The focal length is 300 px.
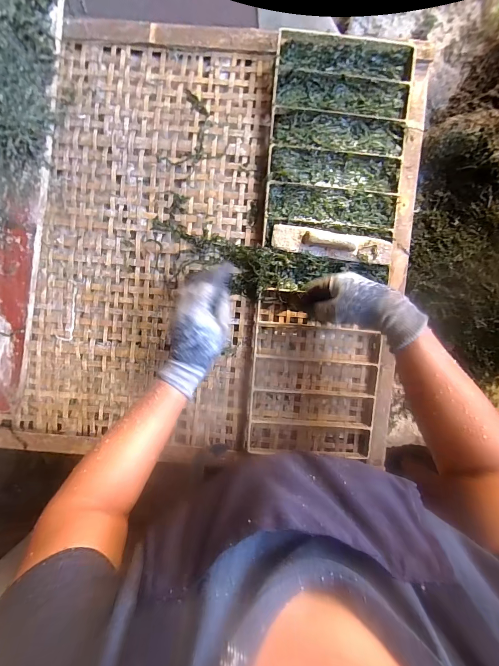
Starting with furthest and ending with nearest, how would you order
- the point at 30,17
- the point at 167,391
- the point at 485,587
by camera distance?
the point at 30,17
the point at 167,391
the point at 485,587

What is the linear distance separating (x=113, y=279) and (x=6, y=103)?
31.0cm

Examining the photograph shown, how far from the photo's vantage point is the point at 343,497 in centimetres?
27.0

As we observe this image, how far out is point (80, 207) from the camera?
1.787 ft

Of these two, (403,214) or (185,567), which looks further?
(403,214)

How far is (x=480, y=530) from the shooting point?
311 mm

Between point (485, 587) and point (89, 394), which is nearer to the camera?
point (485, 587)

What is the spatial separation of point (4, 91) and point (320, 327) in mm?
649

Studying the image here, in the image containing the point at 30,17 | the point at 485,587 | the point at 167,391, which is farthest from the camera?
the point at 30,17

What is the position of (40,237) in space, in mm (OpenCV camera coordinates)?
(-380, -174, 539)

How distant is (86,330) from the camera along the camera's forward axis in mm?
558

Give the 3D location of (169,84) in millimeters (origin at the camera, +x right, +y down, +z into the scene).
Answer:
(-145, -450, 536)

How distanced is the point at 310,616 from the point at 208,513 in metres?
0.105

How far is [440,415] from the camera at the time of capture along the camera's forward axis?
1.142 feet

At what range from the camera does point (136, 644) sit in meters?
0.171

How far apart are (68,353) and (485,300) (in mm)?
836

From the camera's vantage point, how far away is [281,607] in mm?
195

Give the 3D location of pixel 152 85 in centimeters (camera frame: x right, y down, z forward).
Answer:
(-17.5, -44.8, 53.5)

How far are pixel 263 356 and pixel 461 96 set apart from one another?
832mm

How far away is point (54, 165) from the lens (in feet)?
1.764

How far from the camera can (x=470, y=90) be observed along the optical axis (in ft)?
2.410

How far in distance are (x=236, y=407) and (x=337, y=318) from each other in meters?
0.265

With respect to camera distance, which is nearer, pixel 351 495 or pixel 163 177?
pixel 351 495
